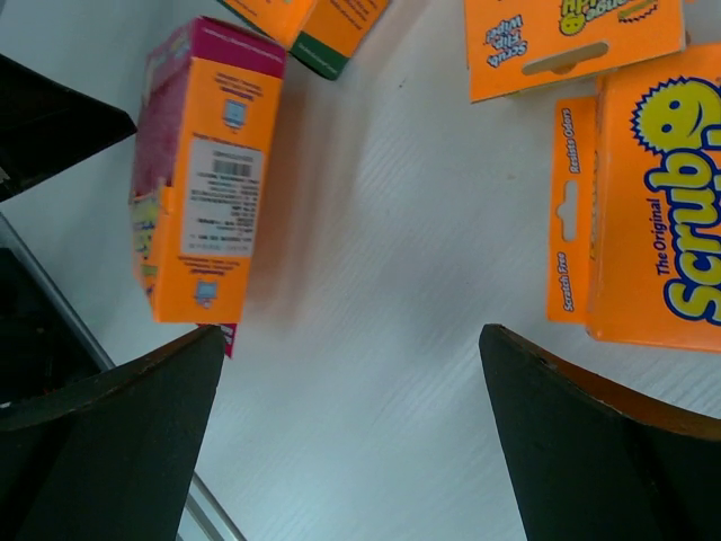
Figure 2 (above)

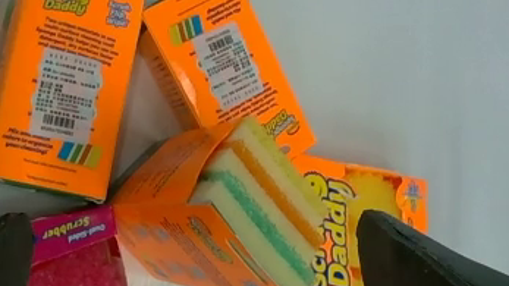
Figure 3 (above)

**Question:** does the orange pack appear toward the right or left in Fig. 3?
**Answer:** left

